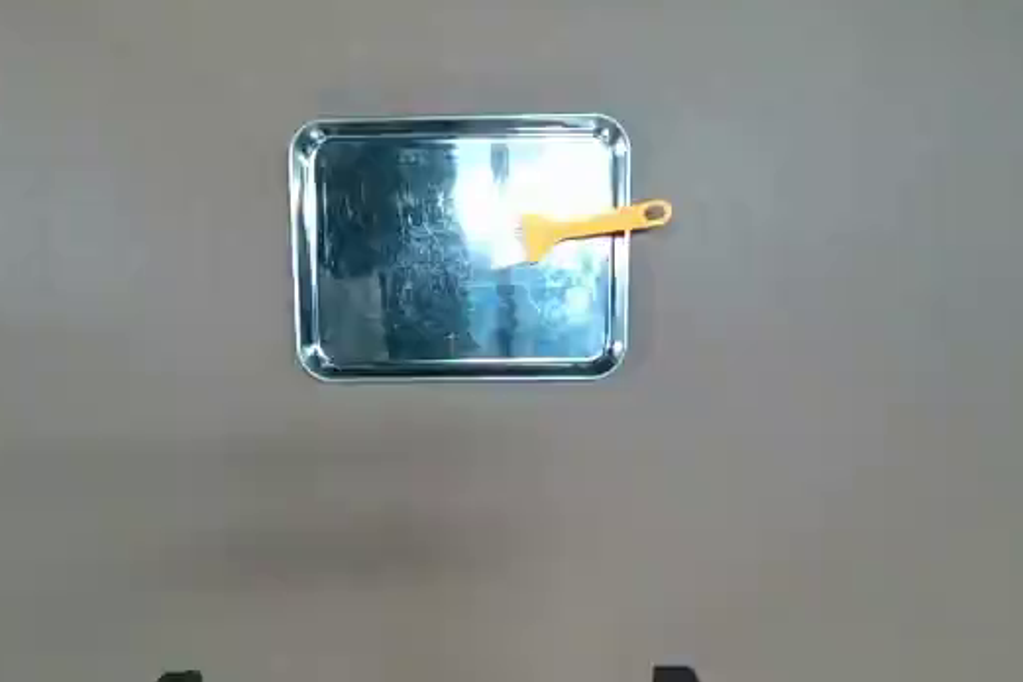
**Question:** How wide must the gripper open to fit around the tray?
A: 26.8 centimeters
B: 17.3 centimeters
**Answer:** A

